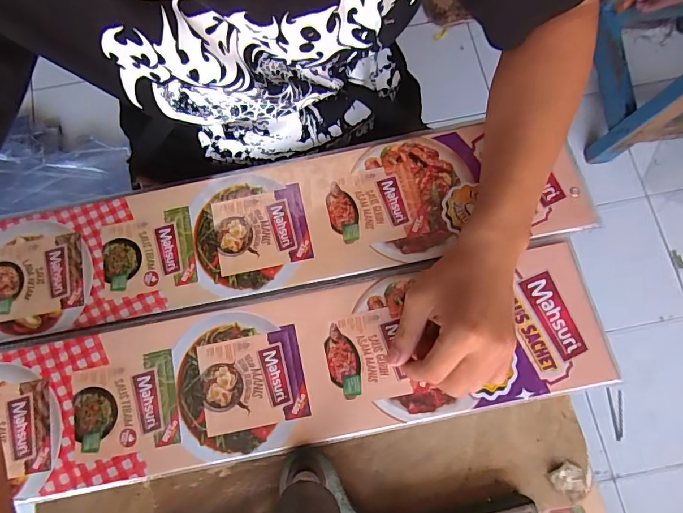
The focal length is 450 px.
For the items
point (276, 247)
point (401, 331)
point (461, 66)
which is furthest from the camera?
point (461, 66)

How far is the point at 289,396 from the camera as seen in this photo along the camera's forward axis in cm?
38.8

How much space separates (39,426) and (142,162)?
0.297 m

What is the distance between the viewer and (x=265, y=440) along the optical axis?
377 millimetres

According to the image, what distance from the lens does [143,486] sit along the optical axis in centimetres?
38.3

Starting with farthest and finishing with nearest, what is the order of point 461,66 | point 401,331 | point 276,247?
point 461,66, point 276,247, point 401,331

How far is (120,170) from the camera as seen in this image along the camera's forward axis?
118.5 centimetres

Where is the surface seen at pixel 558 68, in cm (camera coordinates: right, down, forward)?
(18.2, -15.9, 39.8)

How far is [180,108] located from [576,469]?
1.528 ft

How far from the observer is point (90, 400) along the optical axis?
0.378 meters

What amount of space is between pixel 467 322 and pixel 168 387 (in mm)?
257

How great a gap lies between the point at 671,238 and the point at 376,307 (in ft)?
4.076

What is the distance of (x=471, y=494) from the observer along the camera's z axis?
0.397 metres

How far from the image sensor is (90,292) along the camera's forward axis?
41.3cm

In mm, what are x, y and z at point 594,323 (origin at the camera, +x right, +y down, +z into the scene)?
(222, 59, 418)

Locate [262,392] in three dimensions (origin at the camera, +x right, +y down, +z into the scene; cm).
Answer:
(-7.0, 11.9, 38.8)

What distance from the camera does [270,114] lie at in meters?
0.432

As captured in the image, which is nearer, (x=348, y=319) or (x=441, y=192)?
(x=348, y=319)

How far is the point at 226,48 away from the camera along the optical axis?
335mm

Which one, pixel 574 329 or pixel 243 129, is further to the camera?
pixel 243 129

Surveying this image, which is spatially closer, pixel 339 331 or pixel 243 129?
pixel 339 331

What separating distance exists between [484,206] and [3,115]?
1.194ft

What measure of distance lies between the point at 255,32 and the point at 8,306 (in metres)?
0.344
